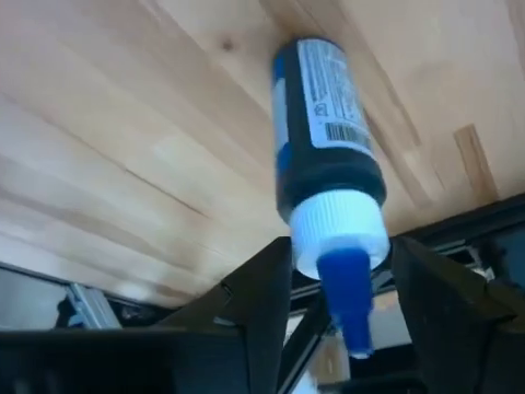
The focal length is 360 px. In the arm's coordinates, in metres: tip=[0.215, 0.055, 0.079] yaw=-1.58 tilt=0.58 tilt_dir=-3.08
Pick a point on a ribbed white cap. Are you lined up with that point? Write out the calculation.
Ribbed white cap: at (336, 222)
Spot straight below the gripper: (351, 255)
Gap right in the image ≈ -0.005 m
Gap up in the image ≈ 0.017 m
Image right, in the arm's axes = (cos(yaw), sin(yaw)) = (cos(-1.58), sin(-1.58)) = (-0.009, -1.000)
Image up, in the arm's axes = (-sin(yaw), cos(yaw)) = (1.000, -0.009)
Move = gap right × image right + gap up × image up = -0.005 × (-0.009, -1.000) + 0.017 × (1.000, -0.009) = (0.017, 0.005) m
Target = tip + move = (0.215, 0.055) + (0.017, 0.005) = (0.232, 0.060) m
Length of the move = √(0.017² + 0.005²) = 0.018 m
Lined up (within 0.02 m)? 0.018 < 0.02, so yes
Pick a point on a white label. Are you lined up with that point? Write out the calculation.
White label: at (338, 129)
Spot straight below the gripper: (351, 255)
Gap right in the image ≈ -0.002 m
Gap up in the image ≈ 0.020 m
Image right, in the arm's axes = (cos(yaw), sin(yaw)) = (cos(-1.58), sin(-1.58)) = (-0.009, -1.000)
Image up, in the arm's axes = (-sin(yaw), cos(yaw)) = (1.000, -0.009)
Move = gap right × image right + gap up × image up = -0.002 × (-0.009, -1.000) + 0.020 × (1.000, -0.009) = (0.020, 0.002) m
Target = tip + move = (0.215, 0.055) + (0.020, 0.002) = (0.235, 0.057) m
Length of the move = √(0.020² + 0.002²) = 0.02010 m
Lined up (within 0.02 m)? 0.02010 ≥ 0.02, so no
